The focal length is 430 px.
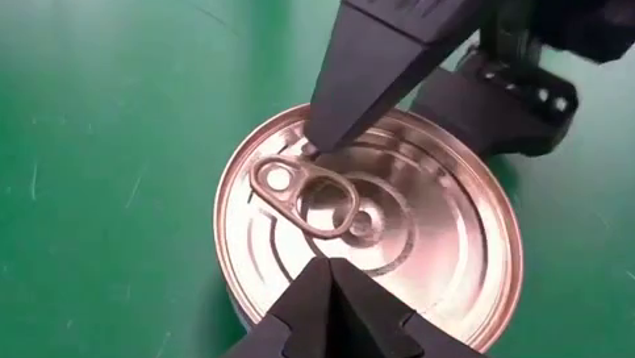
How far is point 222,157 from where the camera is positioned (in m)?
0.135

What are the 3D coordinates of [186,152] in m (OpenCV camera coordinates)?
(-0.042, -0.008, 0.133)

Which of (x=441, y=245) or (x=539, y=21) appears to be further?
(x=539, y=21)

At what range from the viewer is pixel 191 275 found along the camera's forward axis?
11.3 centimetres

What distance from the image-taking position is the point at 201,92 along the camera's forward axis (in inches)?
5.80

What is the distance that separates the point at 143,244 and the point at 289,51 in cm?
9.3

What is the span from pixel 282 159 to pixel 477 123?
0.265 feet

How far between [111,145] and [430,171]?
0.321 feet

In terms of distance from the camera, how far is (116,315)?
0.103 meters

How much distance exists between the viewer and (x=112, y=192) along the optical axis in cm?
12.0

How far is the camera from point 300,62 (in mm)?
165

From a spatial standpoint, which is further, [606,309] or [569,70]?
[569,70]

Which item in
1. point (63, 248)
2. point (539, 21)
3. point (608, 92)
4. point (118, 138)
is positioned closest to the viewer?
point (63, 248)

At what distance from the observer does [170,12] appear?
166mm

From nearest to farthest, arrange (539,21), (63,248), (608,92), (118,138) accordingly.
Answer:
(63,248) → (118,138) → (539,21) → (608,92)

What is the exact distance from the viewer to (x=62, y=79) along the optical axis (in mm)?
138

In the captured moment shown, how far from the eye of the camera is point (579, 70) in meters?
0.199

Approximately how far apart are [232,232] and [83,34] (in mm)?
102

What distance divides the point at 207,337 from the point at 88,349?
2.8 centimetres

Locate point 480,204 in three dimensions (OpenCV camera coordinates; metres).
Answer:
(0.046, 0.007, 0.123)

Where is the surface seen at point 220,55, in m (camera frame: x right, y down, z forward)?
(-0.036, -0.045, 0.159)

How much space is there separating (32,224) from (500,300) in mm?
125

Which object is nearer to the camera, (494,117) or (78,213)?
(78,213)
